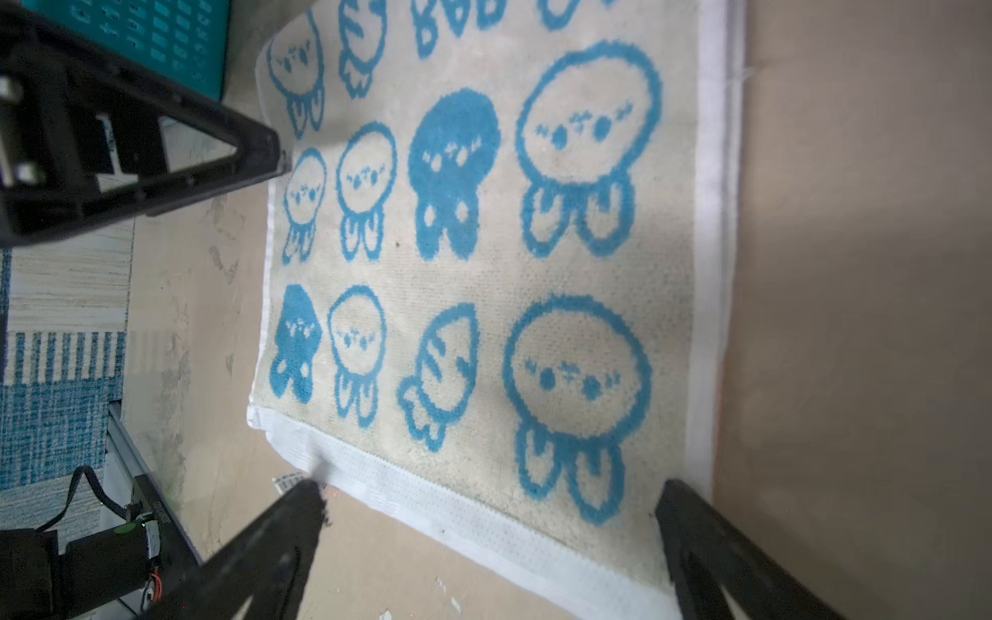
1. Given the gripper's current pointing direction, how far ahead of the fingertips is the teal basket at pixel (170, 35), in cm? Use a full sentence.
Depth-wise, along the approach, the teal basket at pixel (170, 35) lies in front of the fingers by 27.4 cm.
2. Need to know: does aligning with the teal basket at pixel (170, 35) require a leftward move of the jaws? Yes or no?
Yes.
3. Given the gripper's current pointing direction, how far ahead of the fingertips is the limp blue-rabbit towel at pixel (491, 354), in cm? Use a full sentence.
The gripper's remaining advance to be level with the limp blue-rabbit towel at pixel (491, 354) is 5.5 cm.
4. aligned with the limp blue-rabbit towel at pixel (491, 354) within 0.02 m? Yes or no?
Yes.
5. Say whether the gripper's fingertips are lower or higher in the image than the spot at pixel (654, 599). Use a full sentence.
In the image, the gripper's fingertips appear higher than the spot at pixel (654, 599).
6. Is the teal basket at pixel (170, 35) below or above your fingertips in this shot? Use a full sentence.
In the shot, the teal basket at pixel (170, 35) is above the fingertips.
